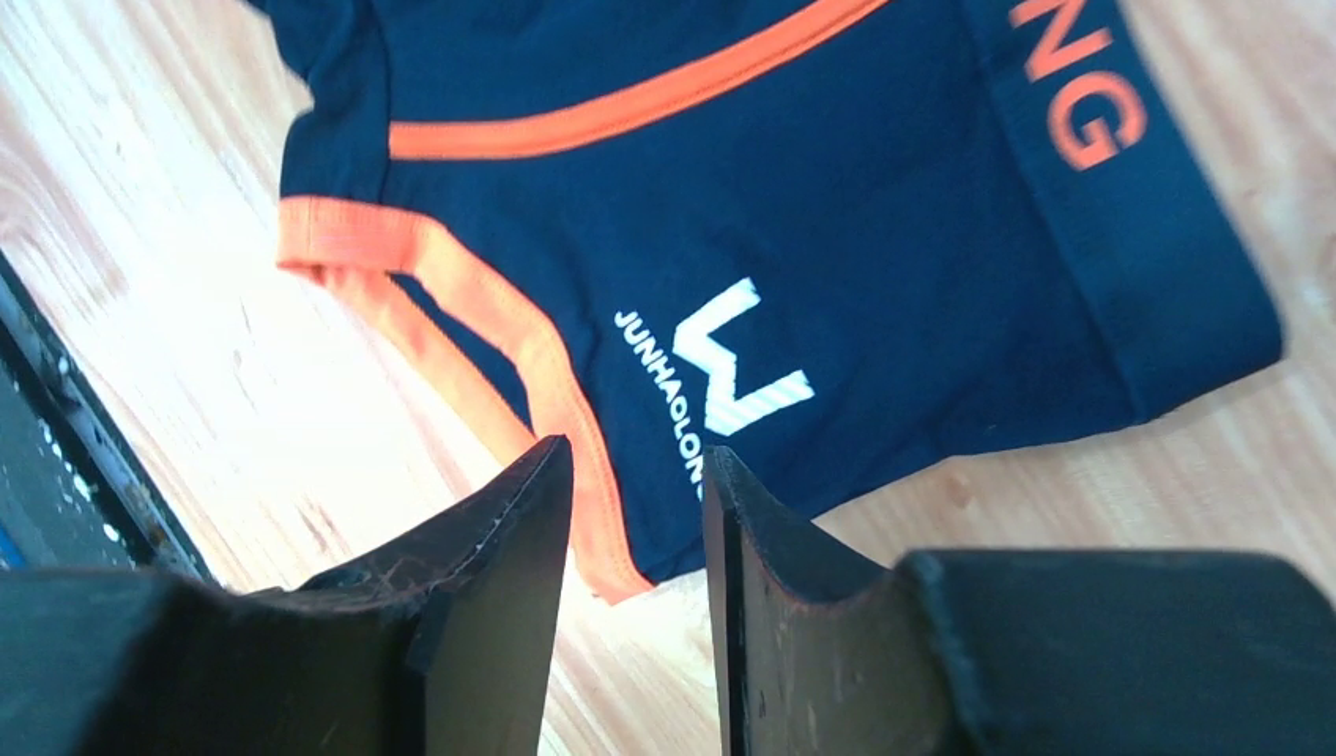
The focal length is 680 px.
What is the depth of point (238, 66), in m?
0.22
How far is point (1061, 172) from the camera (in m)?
0.16
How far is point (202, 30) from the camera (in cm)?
22.5
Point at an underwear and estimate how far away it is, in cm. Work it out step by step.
Pixel: (818, 235)
Opposite edges: (342, 300), (1270, 300)
Span in the image = 1270 − 342 = 928 px
Physical span ≈ 25.5 cm
Distance from the camera = focal length × physical span / span in the image = 680 × 25.5 / 928 = 18.7 cm
